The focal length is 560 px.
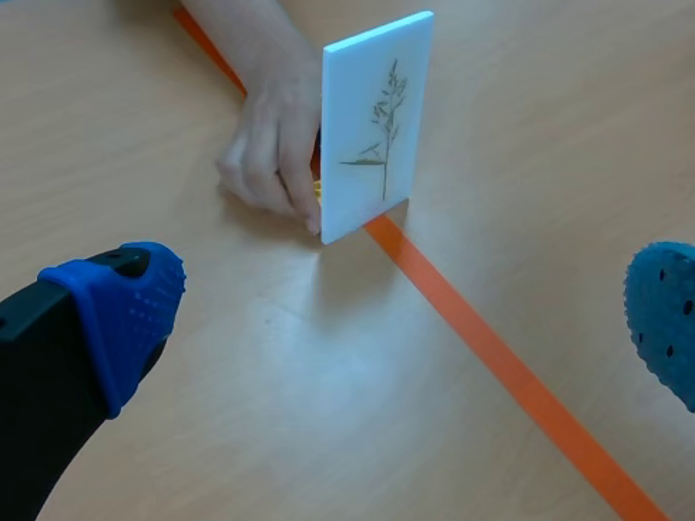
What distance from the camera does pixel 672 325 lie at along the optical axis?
97 mm

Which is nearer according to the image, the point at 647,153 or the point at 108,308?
the point at 108,308

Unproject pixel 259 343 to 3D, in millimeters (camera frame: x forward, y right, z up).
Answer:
(333, -51, -49)

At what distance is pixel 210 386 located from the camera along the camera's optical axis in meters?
0.317

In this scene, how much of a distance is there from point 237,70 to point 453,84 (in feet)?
0.623

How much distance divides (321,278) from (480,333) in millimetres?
106

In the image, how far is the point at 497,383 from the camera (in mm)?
324

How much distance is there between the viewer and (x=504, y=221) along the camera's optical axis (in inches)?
15.64

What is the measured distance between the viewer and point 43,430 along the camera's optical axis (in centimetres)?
7.9

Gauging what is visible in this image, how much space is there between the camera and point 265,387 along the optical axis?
1.042ft

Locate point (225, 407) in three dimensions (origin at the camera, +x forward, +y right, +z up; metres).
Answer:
(0.310, -0.067, -0.081)

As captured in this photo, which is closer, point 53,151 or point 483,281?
point 483,281

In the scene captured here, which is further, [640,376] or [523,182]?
[523,182]

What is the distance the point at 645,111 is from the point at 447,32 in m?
0.197

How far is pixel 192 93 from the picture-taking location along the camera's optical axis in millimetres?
464

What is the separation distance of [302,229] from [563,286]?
0.178 meters

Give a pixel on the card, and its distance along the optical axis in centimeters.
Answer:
(378,124), 33.1 centimeters

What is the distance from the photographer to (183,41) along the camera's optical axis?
19.90 inches
